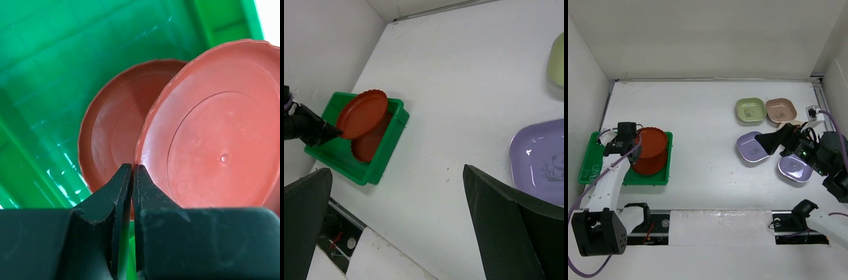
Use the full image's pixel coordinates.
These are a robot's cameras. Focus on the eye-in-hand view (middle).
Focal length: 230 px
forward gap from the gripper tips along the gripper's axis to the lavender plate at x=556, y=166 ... 13 cm.
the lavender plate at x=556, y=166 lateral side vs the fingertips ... Right.
